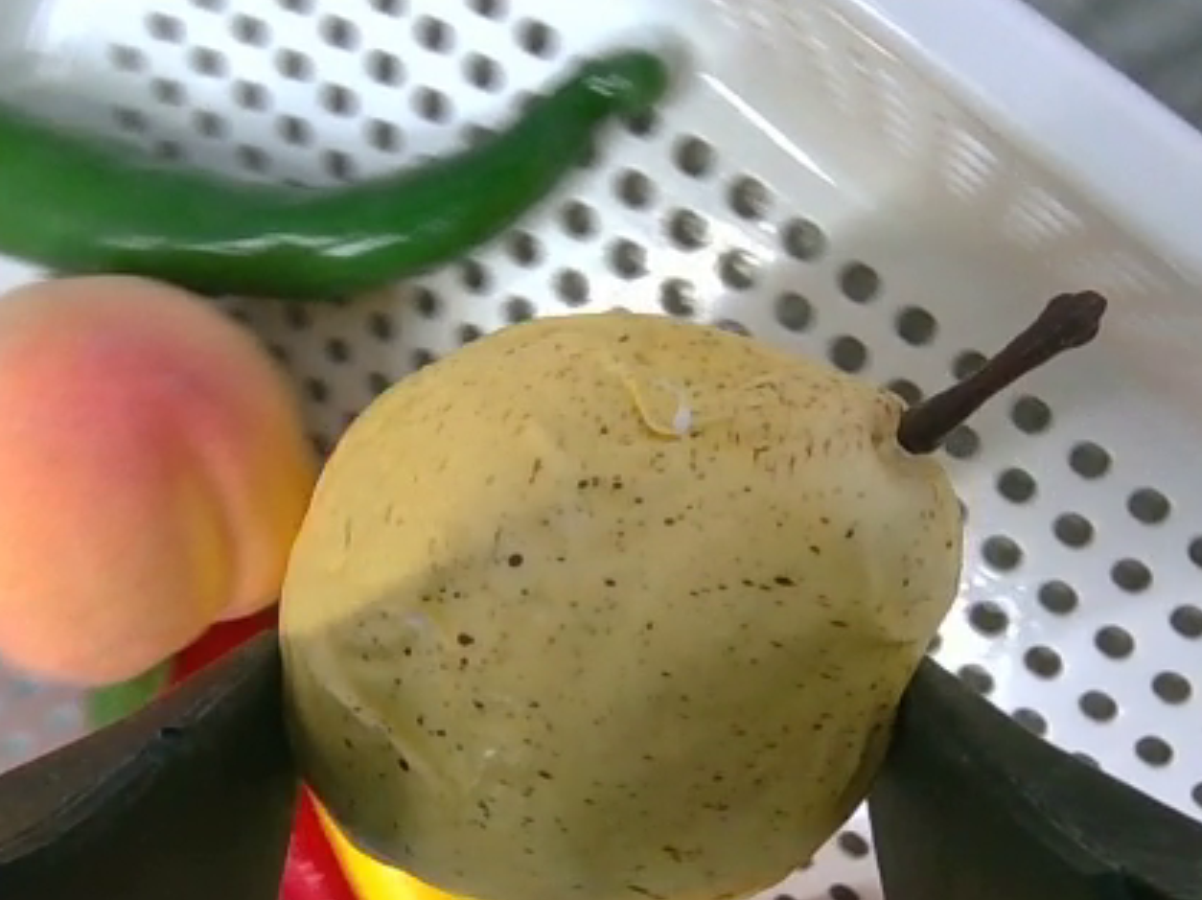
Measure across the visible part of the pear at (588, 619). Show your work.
Real span ≈ 7.2 cm
Edge pixels: (283, 632), (949, 605)
Span in pixels = √((949 - 283)² + (632 - 605)²) = 667 px
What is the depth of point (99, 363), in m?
0.179
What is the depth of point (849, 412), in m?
0.115
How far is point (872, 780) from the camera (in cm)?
12.7
